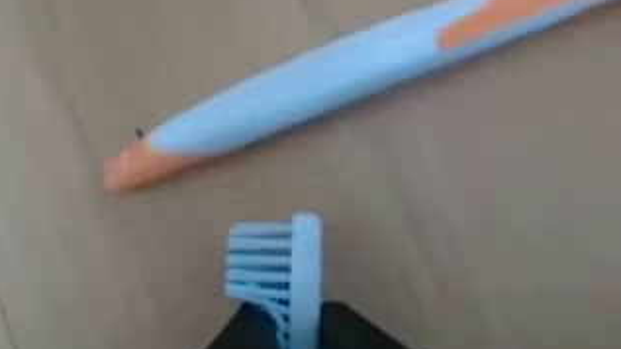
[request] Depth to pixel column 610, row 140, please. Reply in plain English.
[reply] From the viewpoint of this photo, pixel column 610, row 140 is 10.6 cm away.
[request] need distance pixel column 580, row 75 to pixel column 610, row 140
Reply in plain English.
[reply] Between pixel column 580, row 75 and pixel column 610, row 140, the distance is 1.1 cm.
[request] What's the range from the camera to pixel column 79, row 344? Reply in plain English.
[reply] From the viewpoint of this photo, pixel column 79, row 344 is 10.4 cm away.
